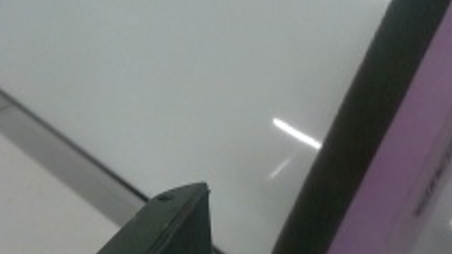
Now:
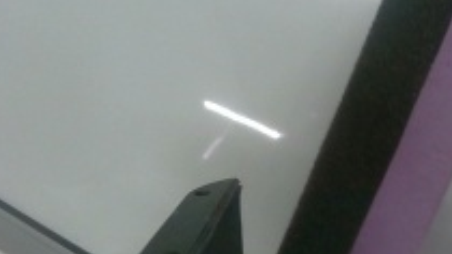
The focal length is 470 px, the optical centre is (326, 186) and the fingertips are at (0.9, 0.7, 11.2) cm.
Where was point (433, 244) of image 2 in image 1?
[436, 228]
